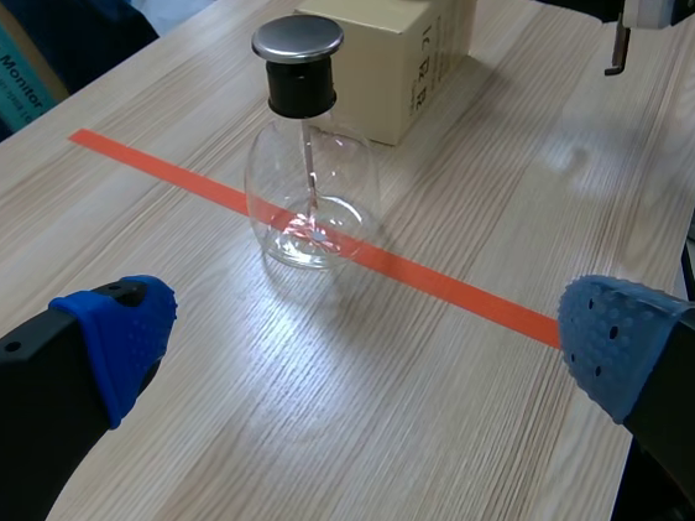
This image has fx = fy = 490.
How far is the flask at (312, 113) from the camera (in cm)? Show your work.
Actual size ≈ 15.9 cm
Endpoints: (312, 15), (312, 267)
Size in the image = 267 − 15 = 252 px
Depth = focal length × actual size ÷ size in the image = 490 × 15.9 ÷ 252 = 30.9 cm
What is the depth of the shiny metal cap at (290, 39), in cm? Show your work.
Actual size ≈ 4.7 cm
Endpoints: (252, 39), (343, 39)
Size in the image = 343 − 252 = 91 px
Depth = focal length × actual size ÷ size in the image = 490 × 4.7 ÷ 91 = 25.3 cm
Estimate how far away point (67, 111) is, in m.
0.512
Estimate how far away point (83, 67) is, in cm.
57.4
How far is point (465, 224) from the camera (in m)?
0.369
